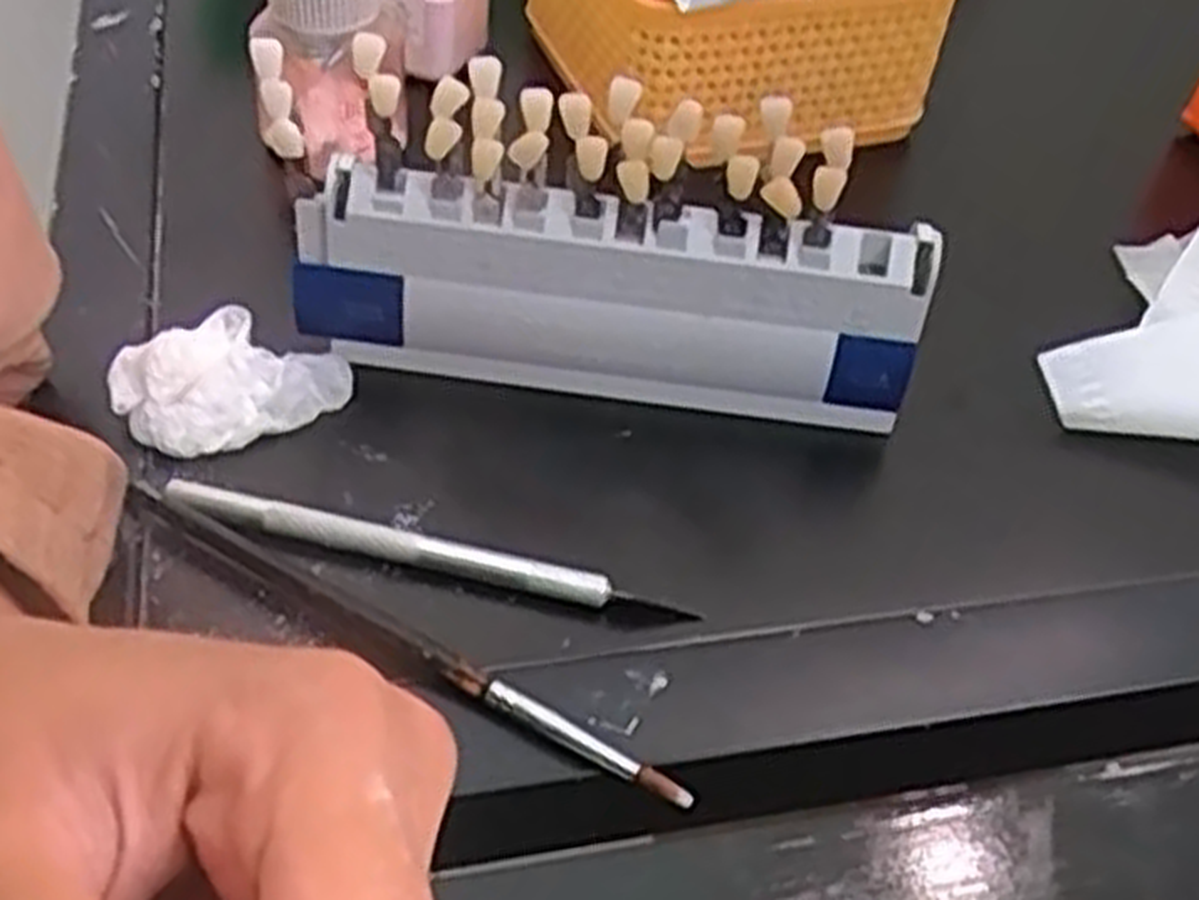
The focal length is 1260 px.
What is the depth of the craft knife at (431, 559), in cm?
32.3
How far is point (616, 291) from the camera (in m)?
0.352
